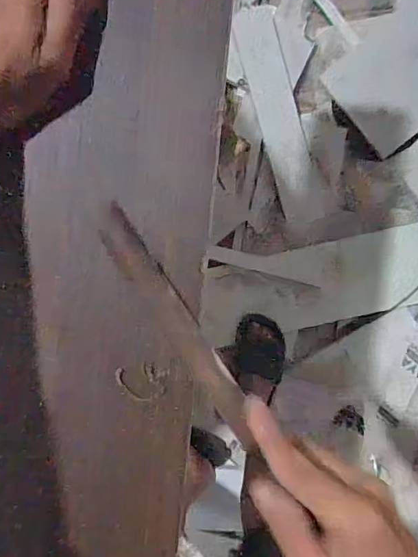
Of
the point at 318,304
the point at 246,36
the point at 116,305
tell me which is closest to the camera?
the point at 116,305

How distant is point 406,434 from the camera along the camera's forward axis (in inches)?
39.37

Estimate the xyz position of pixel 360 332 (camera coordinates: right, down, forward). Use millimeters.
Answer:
(352, 125, 1057)

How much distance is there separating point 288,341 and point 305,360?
0.06 m

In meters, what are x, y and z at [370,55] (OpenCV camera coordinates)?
(0.347, -0.481, 0.985)

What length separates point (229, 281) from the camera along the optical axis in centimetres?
105.8

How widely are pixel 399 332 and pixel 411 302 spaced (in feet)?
0.24

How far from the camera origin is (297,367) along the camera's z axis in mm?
1083

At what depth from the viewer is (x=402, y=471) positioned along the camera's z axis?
101.2 centimetres

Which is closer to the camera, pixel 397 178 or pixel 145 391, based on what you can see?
pixel 145 391

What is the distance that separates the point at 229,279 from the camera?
1.06 meters

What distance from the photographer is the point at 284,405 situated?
1.08m

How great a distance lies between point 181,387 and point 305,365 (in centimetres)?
85.5

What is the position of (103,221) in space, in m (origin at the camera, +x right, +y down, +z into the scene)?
(-0.061, -0.033, 0.263)

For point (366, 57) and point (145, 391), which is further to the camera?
point (366, 57)

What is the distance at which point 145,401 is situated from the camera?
0.908 ft

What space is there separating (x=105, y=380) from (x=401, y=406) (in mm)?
902

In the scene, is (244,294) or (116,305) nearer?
(116,305)

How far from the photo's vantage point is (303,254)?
105.6 centimetres

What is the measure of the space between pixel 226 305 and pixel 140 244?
2.649ft

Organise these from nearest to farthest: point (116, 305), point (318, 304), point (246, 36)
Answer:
point (116, 305) < point (246, 36) < point (318, 304)

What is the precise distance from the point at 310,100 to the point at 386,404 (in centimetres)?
69.5

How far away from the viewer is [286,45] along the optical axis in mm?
970
